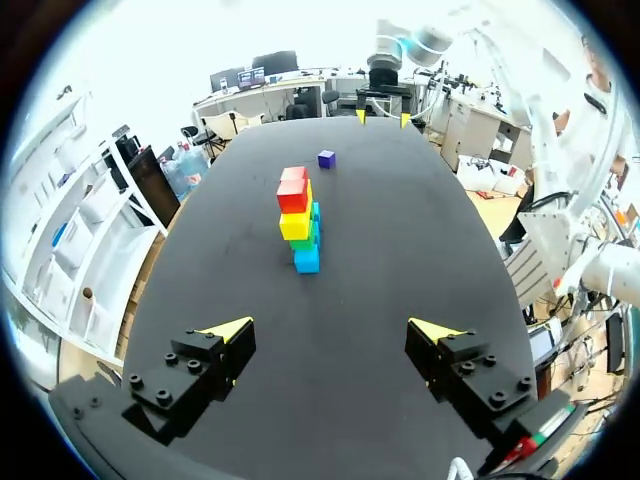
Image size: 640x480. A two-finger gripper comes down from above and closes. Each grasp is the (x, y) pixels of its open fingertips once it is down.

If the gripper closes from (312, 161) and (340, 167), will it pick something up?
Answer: Yes

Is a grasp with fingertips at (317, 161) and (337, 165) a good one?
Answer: Yes

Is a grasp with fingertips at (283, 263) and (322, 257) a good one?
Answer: No

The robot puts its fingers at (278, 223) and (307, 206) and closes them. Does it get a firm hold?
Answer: No

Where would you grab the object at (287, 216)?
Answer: [[274, 207], [315, 205]]

